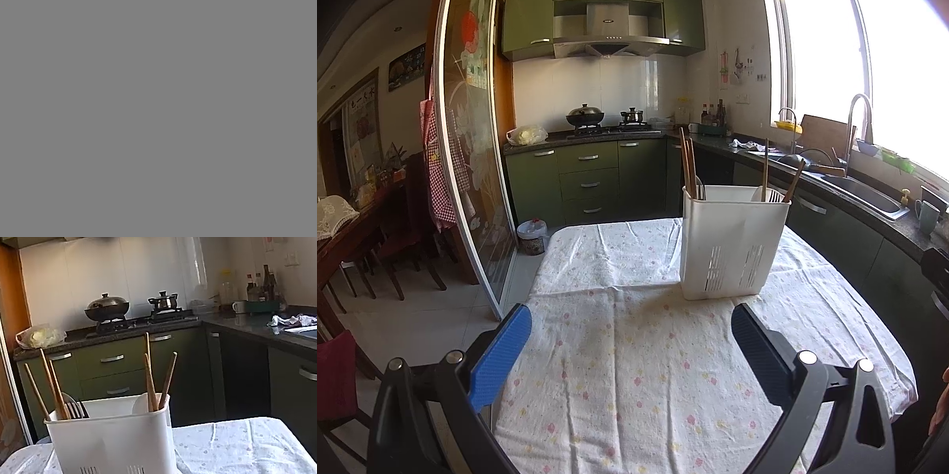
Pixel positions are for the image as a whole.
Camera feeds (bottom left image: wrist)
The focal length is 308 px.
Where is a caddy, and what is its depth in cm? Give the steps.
Pixel: (119, 463)
Endpoints: (47, 430), (171, 428)
Span in the image = sqrt((171 - 47)^2 + (430 - 428)^2) = 124 px
Actual span: about 14.4 cm
Distance from the camera = focal length * actual span / span in the image = 308 * 14.4 / 124 = 35.8 cm
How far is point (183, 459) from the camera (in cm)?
52.7
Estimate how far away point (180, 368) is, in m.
2.060
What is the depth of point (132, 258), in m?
2.329
